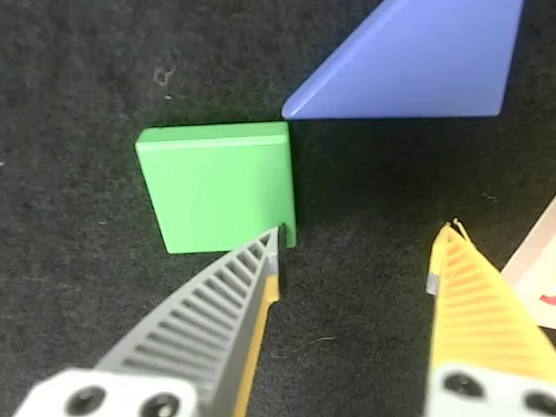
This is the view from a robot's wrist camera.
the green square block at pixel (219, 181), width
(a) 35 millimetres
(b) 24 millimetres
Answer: (a)
